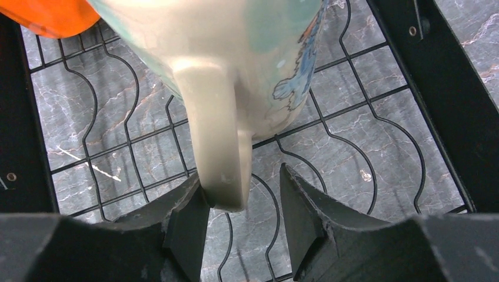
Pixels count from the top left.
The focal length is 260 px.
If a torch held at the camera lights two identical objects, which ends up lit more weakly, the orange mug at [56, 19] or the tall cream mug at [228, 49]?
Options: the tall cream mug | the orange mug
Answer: the orange mug
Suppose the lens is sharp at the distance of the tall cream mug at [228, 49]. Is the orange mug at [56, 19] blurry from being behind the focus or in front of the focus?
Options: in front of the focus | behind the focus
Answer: behind the focus
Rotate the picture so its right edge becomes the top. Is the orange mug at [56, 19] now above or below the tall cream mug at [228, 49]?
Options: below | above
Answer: below
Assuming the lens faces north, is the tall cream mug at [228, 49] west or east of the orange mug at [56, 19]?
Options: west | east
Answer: east
